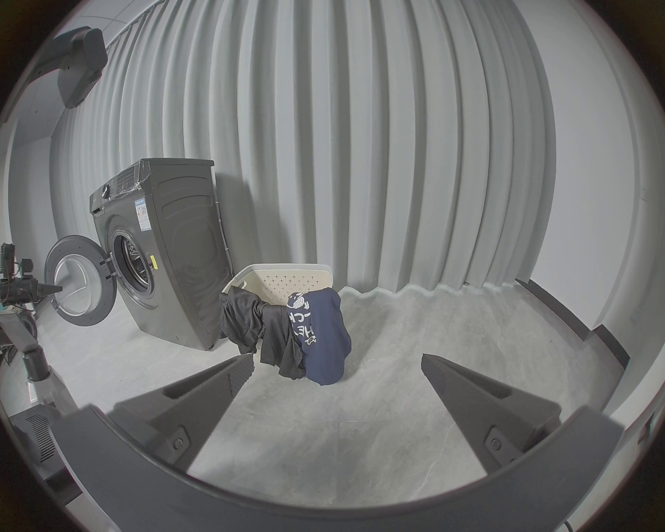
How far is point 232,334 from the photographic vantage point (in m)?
0.50

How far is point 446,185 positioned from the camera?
830mm

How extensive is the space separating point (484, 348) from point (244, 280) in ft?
3.81

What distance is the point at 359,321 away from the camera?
0.93 meters

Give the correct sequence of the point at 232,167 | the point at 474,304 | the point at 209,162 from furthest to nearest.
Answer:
the point at 474,304, the point at 232,167, the point at 209,162

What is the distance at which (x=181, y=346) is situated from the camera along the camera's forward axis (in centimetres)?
70.7

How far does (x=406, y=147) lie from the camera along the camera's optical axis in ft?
2.52

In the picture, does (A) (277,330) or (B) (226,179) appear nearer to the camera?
(A) (277,330)

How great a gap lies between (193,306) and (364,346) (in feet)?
2.54

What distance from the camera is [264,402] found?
0.53 m

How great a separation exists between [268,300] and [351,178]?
750 mm

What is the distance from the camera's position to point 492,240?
0.92 meters

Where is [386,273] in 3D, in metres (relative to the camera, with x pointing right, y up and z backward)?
(0.336, -0.051, -1.109)

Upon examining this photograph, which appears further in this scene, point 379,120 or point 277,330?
point 379,120

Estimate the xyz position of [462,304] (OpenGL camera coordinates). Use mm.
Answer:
(834, -256, -992)

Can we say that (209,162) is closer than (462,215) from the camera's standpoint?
Yes

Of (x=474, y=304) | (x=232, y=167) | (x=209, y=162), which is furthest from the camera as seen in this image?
(x=474, y=304)

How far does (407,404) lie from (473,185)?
113.8 cm

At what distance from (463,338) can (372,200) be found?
854 mm

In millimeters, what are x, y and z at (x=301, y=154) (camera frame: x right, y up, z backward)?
(-154, 548, -798)

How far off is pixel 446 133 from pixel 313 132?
0.70 m

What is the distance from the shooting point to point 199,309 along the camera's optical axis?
67.0cm

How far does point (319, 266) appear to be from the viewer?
740 millimetres
